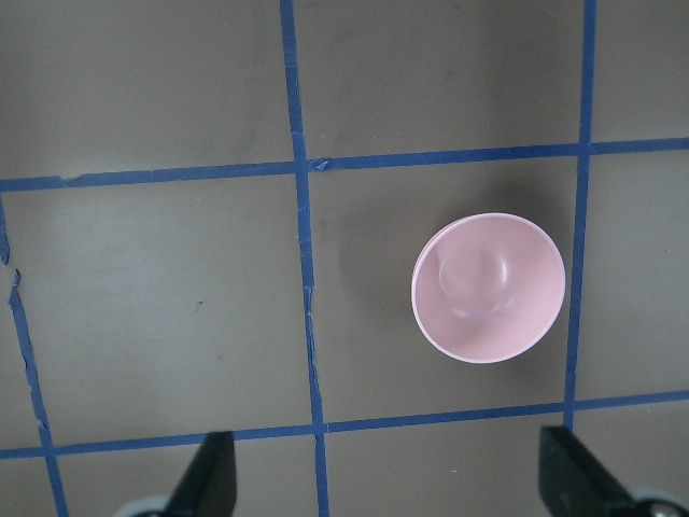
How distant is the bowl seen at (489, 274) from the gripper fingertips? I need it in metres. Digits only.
0.294

